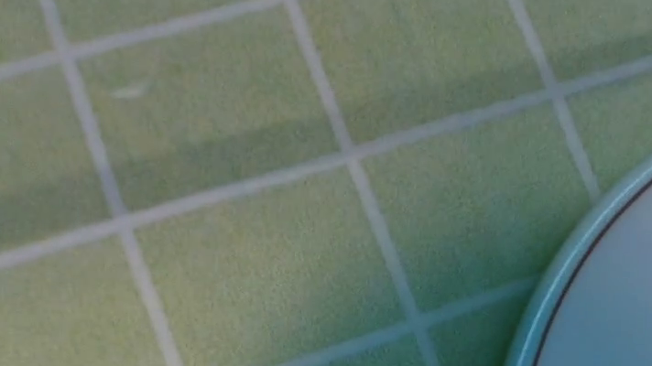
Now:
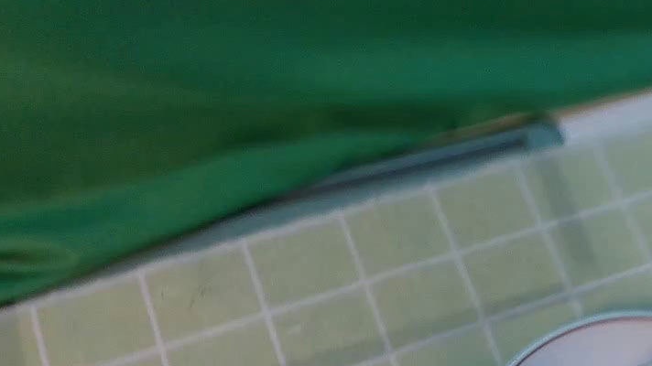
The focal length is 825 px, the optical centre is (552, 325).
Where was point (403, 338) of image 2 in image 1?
[376, 120]
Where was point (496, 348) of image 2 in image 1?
[583, 150]
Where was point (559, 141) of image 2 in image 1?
out of view
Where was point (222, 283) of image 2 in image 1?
out of view
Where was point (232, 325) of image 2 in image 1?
out of view
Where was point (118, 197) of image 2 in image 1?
out of view
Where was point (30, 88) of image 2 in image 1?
out of view
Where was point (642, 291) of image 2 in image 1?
out of view
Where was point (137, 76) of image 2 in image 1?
out of view
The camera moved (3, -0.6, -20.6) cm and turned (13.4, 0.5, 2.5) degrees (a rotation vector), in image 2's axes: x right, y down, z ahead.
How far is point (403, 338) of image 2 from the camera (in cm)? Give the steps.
In image 1: (376, 120)
Lens distortion: small
Without the rotation = (376, 120) rotated by (-13.4, -0.5, -2.5) degrees = (369, 325)
Shift in x = 369 - 403 = -34 px
Pixels from centre = 369 - 552 = -183 px
Depth = (focal length × move right - pixels from centre × move ahead) / shift = (825 × 3 - (-183) × (-20.6)) / (-34) = (2475 - 3769.8) / (-34) = -1294.8 / (-34) = 38.1 cm
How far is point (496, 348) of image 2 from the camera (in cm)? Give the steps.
In image 1: (583, 150)
Lens distortion: small
Without the rotation = (583, 150) rotated by (-13.4, -0.5, -2.5) degrees = (572, 344)
Shift in x = 572 - 496 = 76 px
Pixels from centre = 572 - 552 = 20 px
Depth = (focal length × move right - pixels from centre × move ahead) / shift = (825 × 3 - 20 × (-20.6)) / 76 = (2475 - (-412)) / 76 = 2887 / 76 = 38.0 cm
